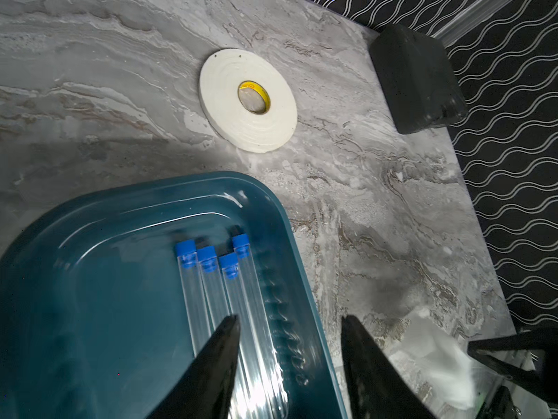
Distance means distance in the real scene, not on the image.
* **point-to-point distance the point at 507,44–the point at 58,66:** 81.6 cm
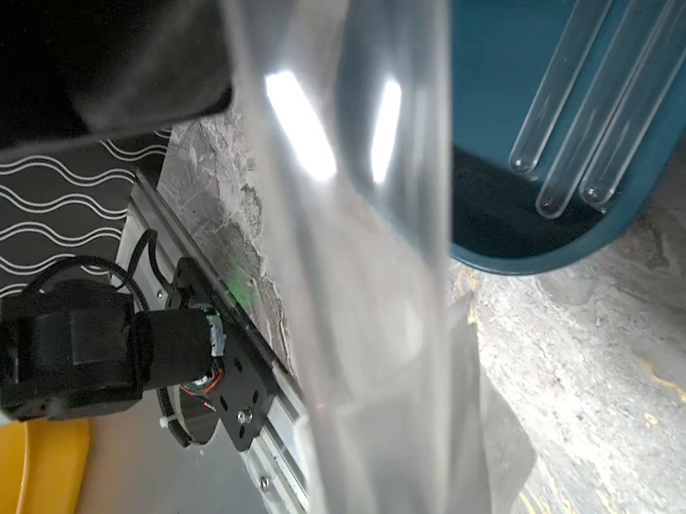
* **point-to-point distance the point at 84,441–the point at 587,58:** 72.3 cm
